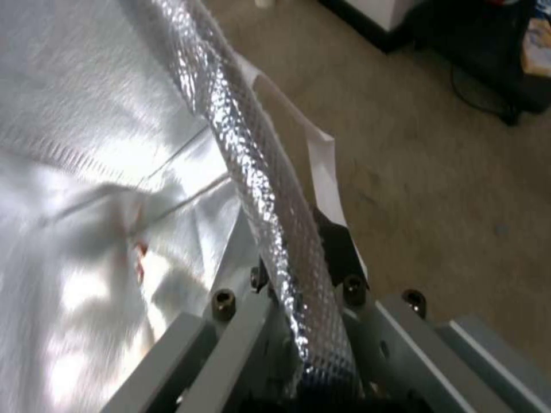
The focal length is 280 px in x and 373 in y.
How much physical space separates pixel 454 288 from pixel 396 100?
0.430 m

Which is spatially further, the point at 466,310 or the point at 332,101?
the point at 332,101

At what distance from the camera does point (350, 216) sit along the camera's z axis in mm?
621

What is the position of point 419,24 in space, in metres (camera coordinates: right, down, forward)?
(0.437, -0.415, 0.832)

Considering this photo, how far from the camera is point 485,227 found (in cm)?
59.7

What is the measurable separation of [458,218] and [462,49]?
39.8 cm

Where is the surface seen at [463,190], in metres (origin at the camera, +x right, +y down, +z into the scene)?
(0.438, -0.031, 0.642)

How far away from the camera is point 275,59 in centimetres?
90.6

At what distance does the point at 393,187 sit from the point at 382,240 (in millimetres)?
119

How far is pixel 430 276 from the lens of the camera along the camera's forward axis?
551 mm

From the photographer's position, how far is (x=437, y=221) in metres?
0.607

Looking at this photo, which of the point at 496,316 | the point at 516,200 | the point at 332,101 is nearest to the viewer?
the point at 496,316

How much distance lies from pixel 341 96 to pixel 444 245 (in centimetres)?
41.2

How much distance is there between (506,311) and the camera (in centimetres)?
51.3

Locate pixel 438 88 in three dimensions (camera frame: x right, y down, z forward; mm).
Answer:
(475, -263, 804)

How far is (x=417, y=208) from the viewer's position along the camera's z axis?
2.050ft

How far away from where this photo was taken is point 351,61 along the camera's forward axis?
877 mm

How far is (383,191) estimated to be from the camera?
650 millimetres

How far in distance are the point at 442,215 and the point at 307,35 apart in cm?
62.8

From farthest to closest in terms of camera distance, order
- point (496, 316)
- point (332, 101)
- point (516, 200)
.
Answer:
1. point (332, 101)
2. point (516, 200)
3. point (496, 316)

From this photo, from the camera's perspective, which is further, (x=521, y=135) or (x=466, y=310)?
(x=521, y=135)

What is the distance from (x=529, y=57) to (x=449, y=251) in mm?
472
